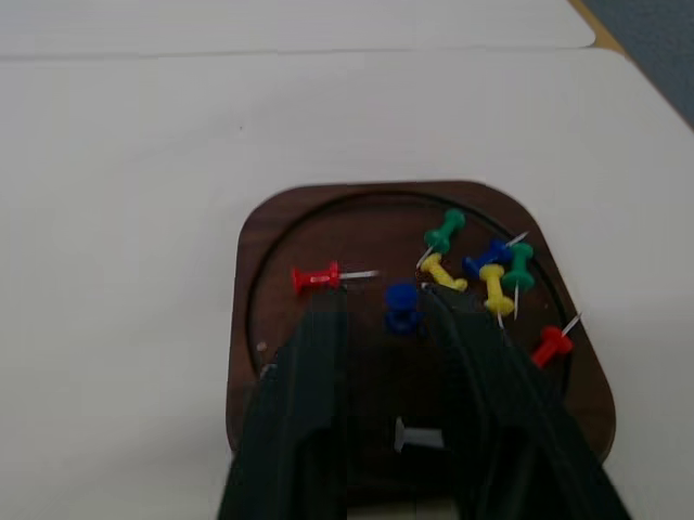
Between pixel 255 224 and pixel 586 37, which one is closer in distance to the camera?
pixel 255 224

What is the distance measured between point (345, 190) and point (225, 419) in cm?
8.3

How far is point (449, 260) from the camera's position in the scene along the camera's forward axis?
14.1 cm

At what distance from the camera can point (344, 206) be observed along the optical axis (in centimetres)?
14.7

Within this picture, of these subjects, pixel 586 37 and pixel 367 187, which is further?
pixel 586 37

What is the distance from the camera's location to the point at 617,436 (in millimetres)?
115

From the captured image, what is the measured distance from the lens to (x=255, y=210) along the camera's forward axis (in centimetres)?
14.1

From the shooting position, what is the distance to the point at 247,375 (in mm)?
110

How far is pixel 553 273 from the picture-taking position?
138 millimetres

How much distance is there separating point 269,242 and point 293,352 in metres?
0.068

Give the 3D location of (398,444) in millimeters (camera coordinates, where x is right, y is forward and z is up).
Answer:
(11, 85, -37)

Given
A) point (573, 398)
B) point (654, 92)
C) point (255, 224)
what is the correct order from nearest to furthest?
point (573, 398), point (255, 224), point (654, 92)

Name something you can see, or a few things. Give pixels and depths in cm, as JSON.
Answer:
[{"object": "dark brown tray", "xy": [251, 255], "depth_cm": 13.1}, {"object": "dark blue pushpin", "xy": [402, 307], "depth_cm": 11.3}]

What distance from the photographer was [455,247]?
14.4 cm

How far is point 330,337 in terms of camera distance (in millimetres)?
73

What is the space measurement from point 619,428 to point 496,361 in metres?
0.078

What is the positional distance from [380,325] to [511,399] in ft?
0.198

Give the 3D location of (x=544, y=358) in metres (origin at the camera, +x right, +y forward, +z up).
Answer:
(0.056, 0.118, -0.027)
